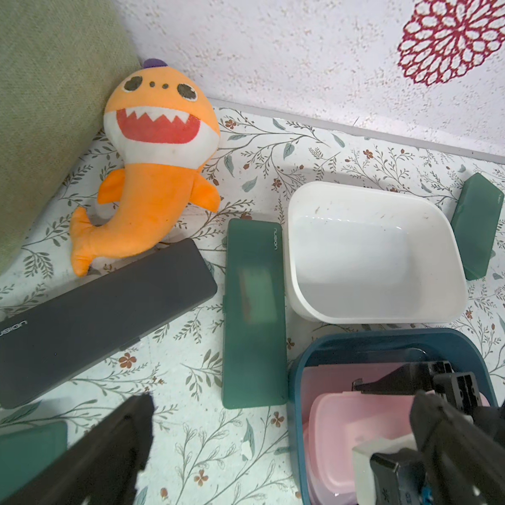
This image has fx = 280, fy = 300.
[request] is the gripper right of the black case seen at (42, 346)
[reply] yes
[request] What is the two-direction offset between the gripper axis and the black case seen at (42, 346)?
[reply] 21.7 cm left and 9.4 cm down
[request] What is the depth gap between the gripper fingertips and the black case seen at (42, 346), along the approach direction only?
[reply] 12.3 cm
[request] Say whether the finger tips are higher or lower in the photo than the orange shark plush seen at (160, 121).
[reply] lower
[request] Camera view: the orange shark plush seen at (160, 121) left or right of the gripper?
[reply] left
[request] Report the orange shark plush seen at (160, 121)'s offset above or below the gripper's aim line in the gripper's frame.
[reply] 6.8 cm up
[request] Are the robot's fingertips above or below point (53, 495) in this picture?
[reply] above
